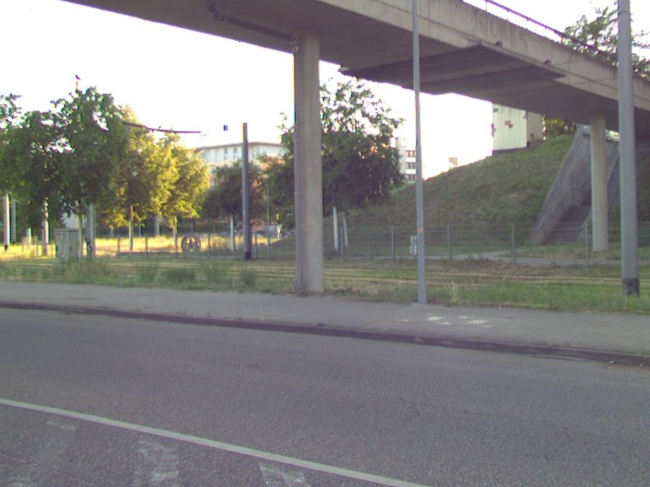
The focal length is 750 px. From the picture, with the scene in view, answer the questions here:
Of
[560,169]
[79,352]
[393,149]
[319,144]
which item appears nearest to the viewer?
[79,352]

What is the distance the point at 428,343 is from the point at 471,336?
0.61 m

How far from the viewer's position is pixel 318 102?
17.3 m

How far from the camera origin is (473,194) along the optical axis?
43151 mm

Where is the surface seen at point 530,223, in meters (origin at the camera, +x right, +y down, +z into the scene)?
(10.50, -1.03, 38.59)

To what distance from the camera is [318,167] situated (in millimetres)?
17276

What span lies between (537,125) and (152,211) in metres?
27.3

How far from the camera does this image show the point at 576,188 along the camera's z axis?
1660 inches

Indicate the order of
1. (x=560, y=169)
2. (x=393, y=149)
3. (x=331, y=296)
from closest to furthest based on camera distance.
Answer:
(x=331, y=296) → (x=393, y=149) → (x=560, y=169)

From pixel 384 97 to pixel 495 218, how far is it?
10.3 metres

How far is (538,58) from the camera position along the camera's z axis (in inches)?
906

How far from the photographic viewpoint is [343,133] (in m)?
36.3

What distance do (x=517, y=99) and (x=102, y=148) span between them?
1455cm

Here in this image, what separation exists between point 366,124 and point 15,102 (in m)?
16.4

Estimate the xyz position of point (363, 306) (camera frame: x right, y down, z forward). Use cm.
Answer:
(74, 116, 1438)

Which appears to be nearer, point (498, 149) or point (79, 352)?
point (79, 352)

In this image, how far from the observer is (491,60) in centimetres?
2063

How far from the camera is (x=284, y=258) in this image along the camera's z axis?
37.0 m

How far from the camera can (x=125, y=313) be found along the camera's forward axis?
14.3 m

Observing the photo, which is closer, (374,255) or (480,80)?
(480,80)

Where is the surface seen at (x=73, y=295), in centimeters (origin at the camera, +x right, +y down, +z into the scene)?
(-605, 121, 1824)

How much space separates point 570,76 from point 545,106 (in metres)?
3.89

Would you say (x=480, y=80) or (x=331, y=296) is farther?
(x=480, y=80)
